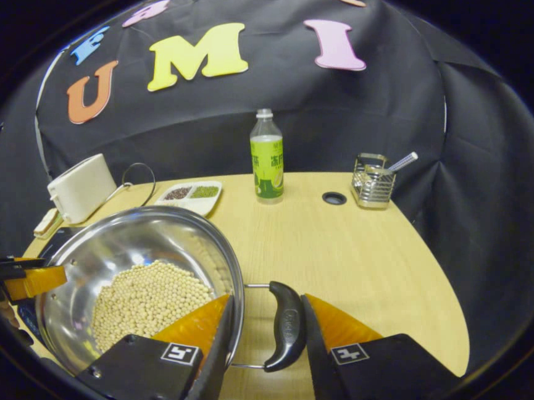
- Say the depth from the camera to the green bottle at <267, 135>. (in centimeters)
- 32.4cm
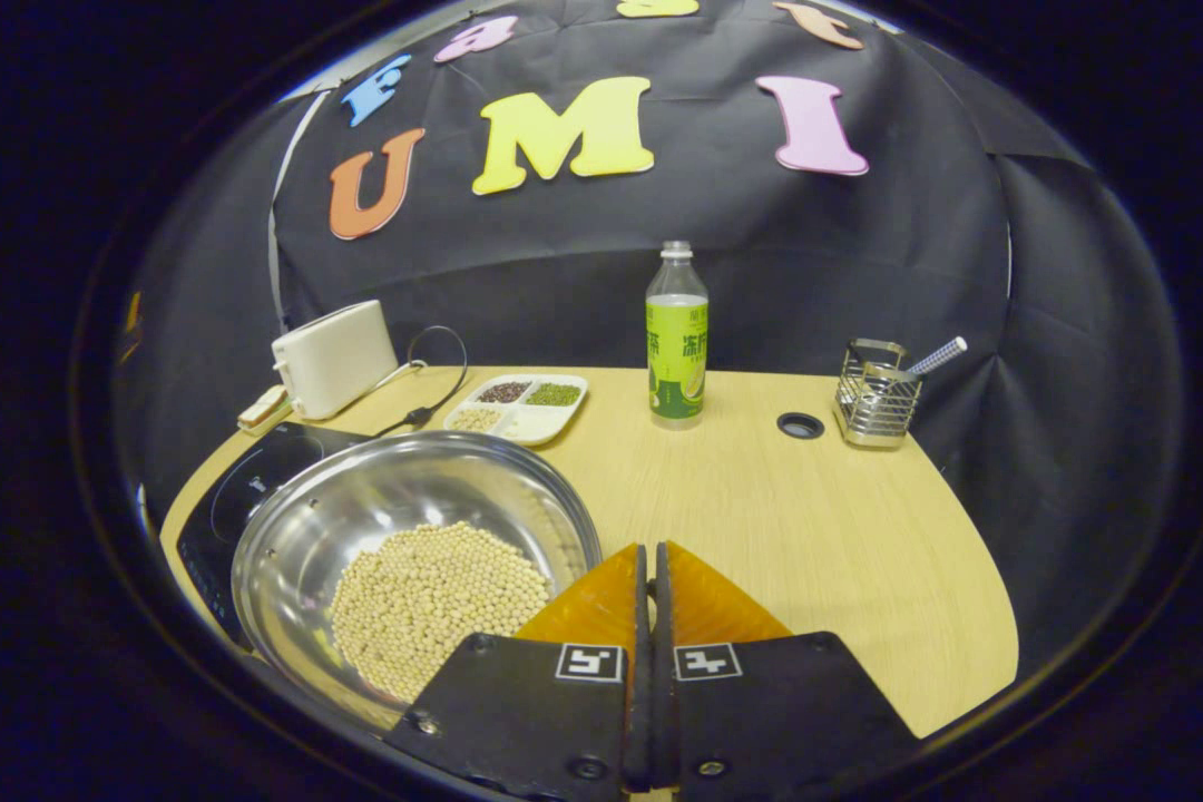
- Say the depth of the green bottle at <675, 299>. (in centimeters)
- 31.4cm
